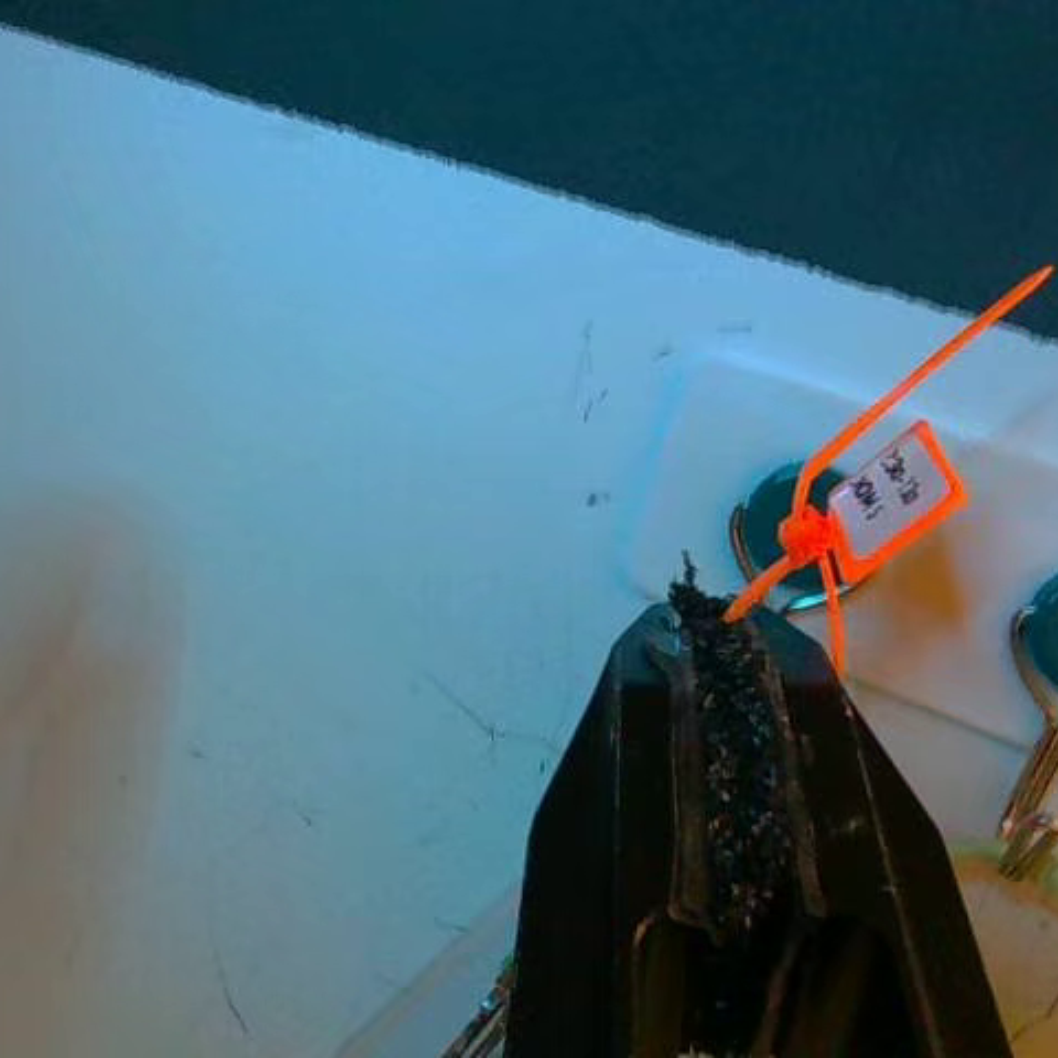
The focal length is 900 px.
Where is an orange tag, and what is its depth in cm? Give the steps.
Location: (907, 490)
Endpoints: (845, 534), (946, 460)
Span in the image = sqrt((946 - 845)^2 + (534 - 460)^2) = 125 px
Physical span ≈ 1.5 cm
Depth = focal length * physical span / span in the image = 900 * 1.5 / 125 = 10.8 cm
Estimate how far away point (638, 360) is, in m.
0.138
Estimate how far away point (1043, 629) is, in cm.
12.1
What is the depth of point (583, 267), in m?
0.141
